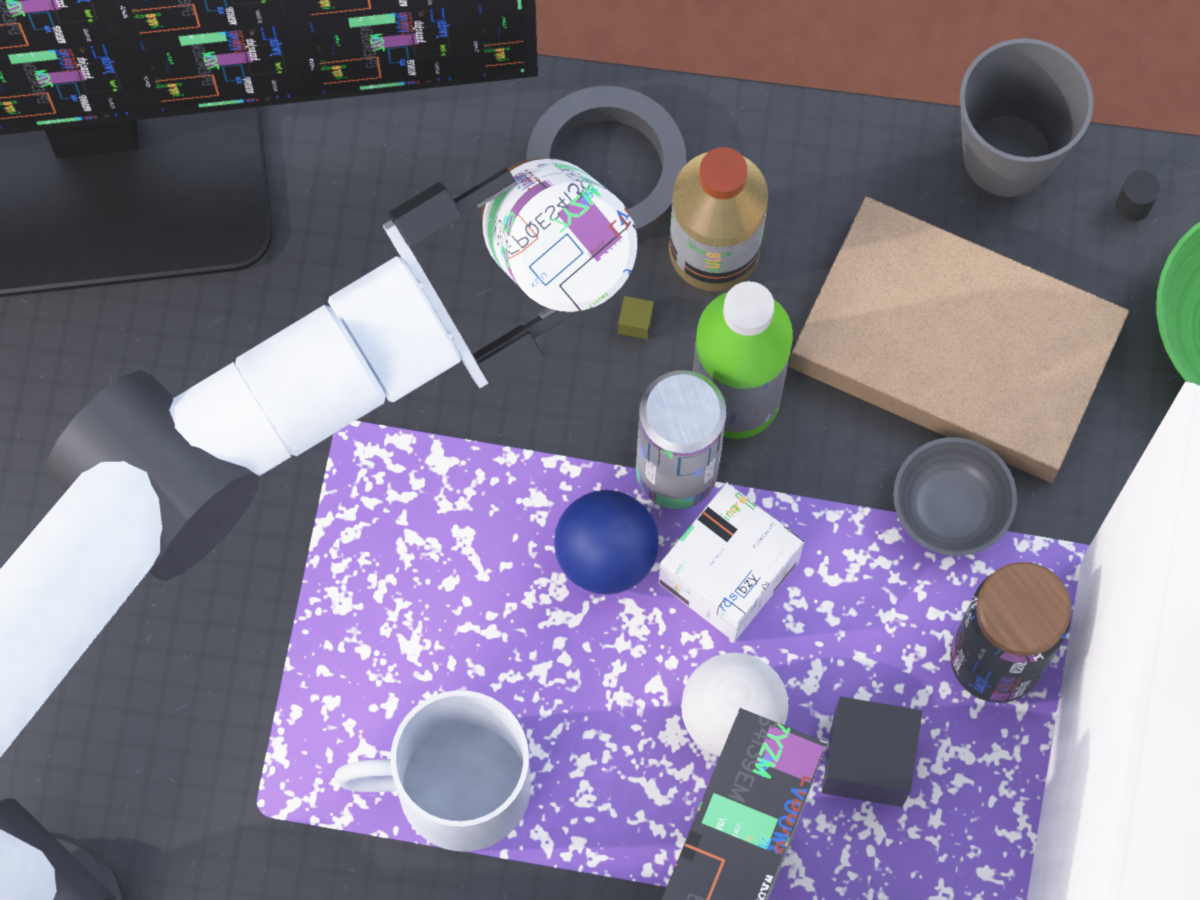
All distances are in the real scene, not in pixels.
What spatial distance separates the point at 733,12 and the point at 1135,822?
1649 mm

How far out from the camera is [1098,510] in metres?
2.053

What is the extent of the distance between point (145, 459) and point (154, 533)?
0.042 metres

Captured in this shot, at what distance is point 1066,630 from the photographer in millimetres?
1905

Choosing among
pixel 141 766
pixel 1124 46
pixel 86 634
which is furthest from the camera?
pixel 1124 46

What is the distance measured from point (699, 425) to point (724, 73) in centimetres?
124.8

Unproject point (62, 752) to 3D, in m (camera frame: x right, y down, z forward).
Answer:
(-0.341, 0.192, 2.002)

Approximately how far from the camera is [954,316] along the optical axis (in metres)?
2.058

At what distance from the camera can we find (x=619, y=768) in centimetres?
200.0

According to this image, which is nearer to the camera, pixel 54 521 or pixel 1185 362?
pixel 54 521

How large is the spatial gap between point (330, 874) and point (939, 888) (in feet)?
1.252

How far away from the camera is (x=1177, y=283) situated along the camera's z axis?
6.793 ft

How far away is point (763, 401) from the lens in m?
2.001

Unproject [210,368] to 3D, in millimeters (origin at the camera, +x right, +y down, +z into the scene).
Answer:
(-256, -54, 2078)

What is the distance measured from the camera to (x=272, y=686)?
2015 millimetres

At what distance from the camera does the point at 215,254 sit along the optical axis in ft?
6.858

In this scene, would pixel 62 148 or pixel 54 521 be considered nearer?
pixel 54 521

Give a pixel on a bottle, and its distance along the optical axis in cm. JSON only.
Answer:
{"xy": [745, 355], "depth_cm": 193.2}
